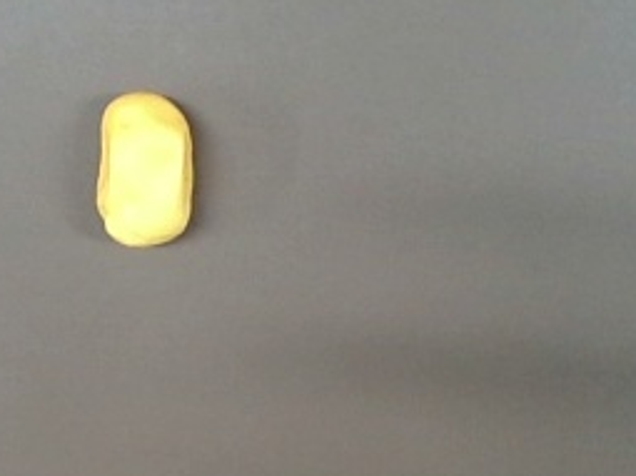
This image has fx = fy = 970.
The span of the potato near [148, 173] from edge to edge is 5.8 centimetres.
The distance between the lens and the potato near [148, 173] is 56.8 centimetres.
